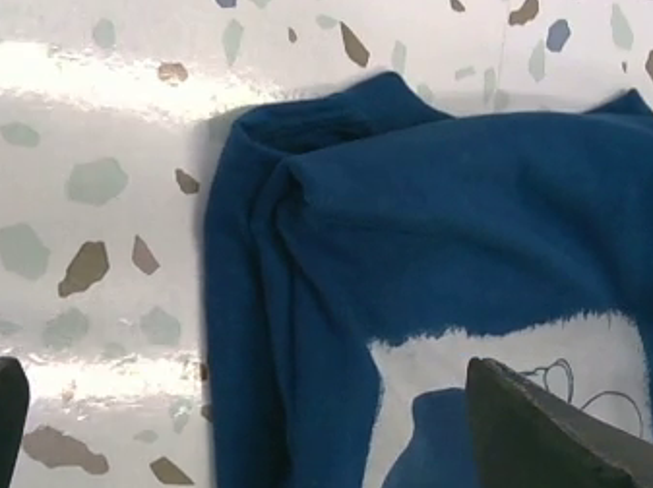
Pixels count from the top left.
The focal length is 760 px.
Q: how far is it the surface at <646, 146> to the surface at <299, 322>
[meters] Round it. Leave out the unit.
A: 0.17
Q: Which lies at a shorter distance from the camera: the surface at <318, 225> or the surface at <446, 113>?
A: surface at <318, 225>
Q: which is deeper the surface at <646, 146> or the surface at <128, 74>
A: surface at <646, 146>
